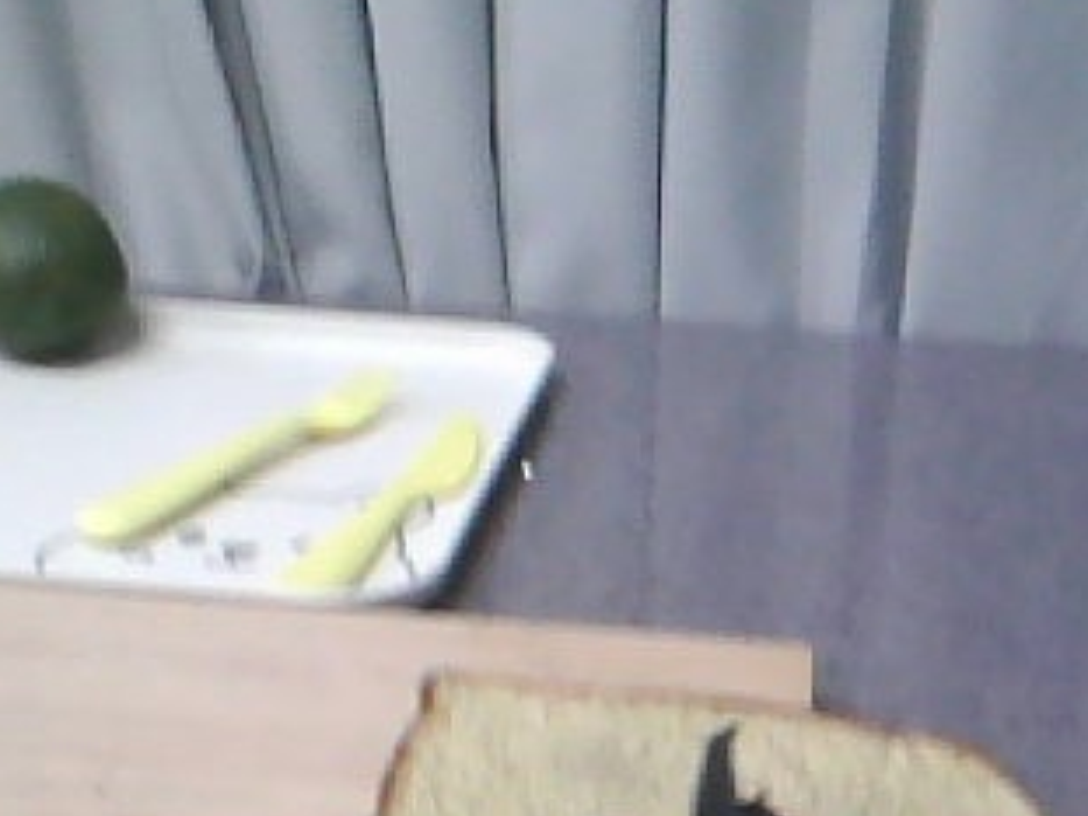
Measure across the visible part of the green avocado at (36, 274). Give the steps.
Actual size ≈ 7.2 cm
Edges: (36, 180), (36, 358)
Size in pixels = 358 - 180 = 178 px
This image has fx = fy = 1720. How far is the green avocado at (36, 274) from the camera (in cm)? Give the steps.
Depth = focal length × actual size / size in pixels = 1720 × 7.2 / 178 = 69.6 cm
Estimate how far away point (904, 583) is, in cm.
54.5
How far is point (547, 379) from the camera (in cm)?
71.8
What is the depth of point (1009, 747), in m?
0.451
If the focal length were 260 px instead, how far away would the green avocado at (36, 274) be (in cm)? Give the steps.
Depth = focal length × actual size / size in pixels = 260 × 7.2 / 178 = 10.5 cm
